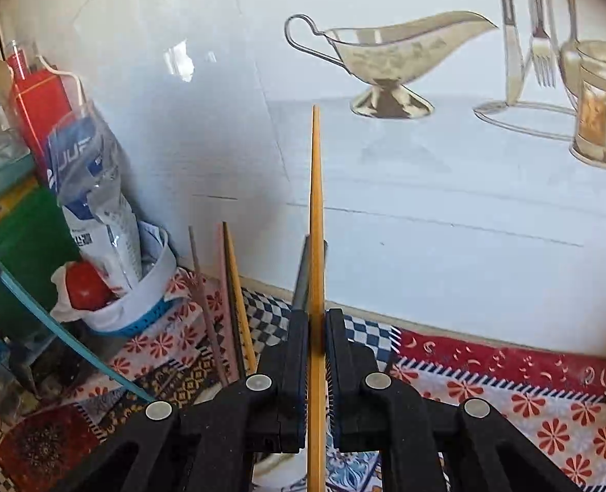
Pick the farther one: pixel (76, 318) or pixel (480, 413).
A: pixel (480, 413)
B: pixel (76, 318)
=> B
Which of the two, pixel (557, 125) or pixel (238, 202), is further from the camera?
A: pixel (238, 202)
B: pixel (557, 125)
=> A
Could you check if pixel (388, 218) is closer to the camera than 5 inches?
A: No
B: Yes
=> A
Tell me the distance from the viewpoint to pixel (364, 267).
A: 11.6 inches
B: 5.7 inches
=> A
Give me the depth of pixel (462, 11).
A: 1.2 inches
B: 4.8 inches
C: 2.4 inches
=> B
